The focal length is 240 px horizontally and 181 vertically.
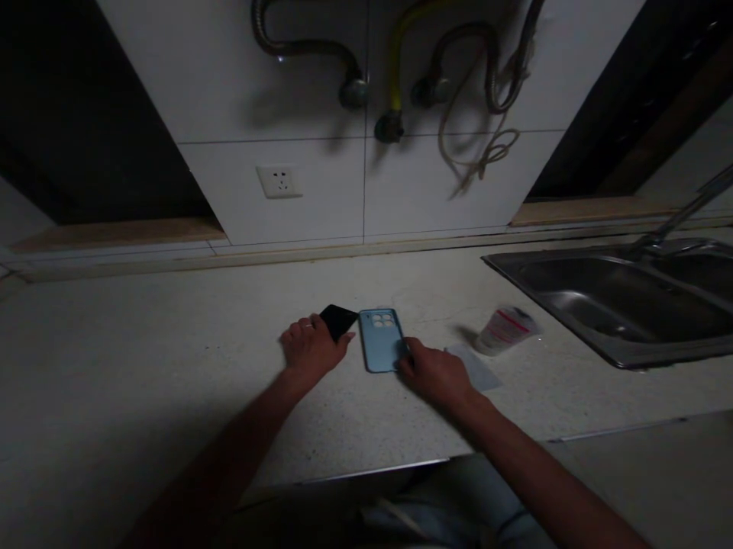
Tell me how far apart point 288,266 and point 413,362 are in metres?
0.46

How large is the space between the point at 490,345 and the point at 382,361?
186mm

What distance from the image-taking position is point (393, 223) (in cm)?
67.1

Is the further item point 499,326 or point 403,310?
point 403,310

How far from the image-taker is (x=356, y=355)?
0.42 meters

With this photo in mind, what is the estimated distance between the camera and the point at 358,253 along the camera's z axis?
2.335 feet

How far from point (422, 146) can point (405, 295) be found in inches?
17.42

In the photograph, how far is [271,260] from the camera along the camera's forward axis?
2.171 ft

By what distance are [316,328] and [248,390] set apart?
0.538ft

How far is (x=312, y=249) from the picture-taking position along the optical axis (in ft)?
2.21

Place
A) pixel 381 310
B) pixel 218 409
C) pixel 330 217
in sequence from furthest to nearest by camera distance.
pixel 330 217
pixel 381 310
pixel 218 409

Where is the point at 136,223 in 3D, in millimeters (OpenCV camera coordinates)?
(-632, -187, 610)

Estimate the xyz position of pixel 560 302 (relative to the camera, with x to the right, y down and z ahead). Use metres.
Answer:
(0.606, 0.119, 0.790)

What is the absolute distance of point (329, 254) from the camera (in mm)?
688

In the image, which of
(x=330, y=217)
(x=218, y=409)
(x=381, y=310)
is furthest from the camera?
(x=330, y=217)

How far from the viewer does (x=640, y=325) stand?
724 millimetres

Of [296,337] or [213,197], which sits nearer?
[296,337]

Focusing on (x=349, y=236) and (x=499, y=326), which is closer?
(x=499, y=326)

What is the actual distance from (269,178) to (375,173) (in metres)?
0.24

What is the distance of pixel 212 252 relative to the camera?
2.047ft

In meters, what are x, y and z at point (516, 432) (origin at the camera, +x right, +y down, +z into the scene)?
(0.180, 0.253, 0.299)

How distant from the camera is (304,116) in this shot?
433 millimetres

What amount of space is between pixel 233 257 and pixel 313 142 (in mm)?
424
